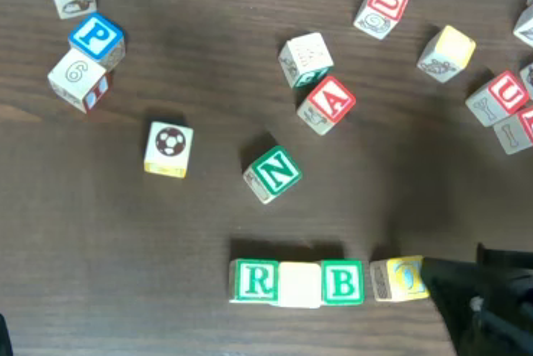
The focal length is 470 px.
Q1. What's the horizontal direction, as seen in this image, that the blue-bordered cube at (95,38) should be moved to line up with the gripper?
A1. Right.

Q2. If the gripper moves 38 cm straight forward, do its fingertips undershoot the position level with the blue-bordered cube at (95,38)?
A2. No.

